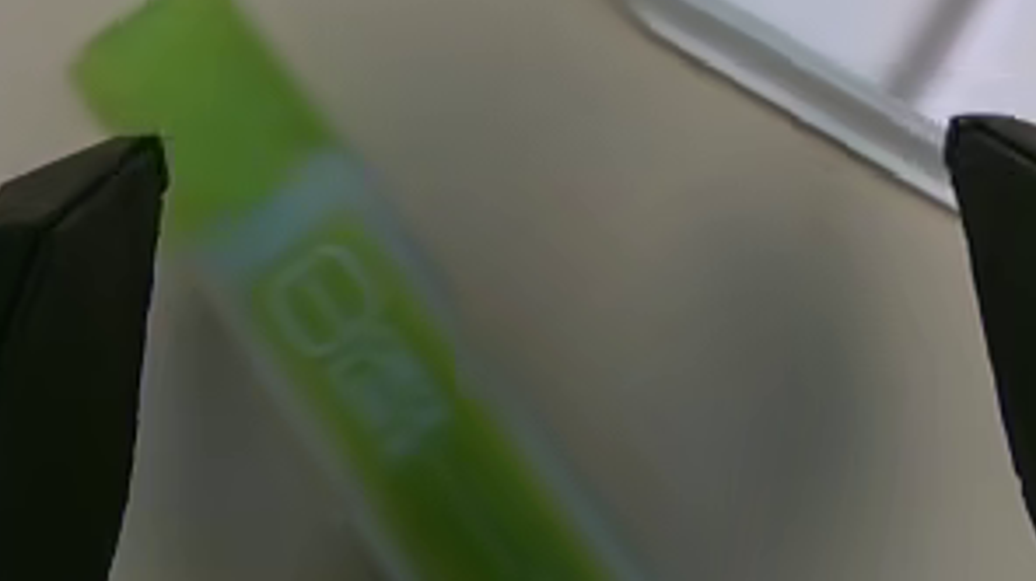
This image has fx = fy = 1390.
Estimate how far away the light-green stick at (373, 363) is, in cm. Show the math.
Physical size ≈ 2.3 cm
Edge pixels: (292, 418), (446, 315)
Apparent size = sqrt((446 - 292)^2 + (418 - 315)^2) = 185 px
Distance = focal length * physical size / apparent size = 1390 * 2.3 / 185 = 17.3 cm
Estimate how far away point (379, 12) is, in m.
0.192
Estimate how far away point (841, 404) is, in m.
0.170
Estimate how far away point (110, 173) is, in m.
0.113
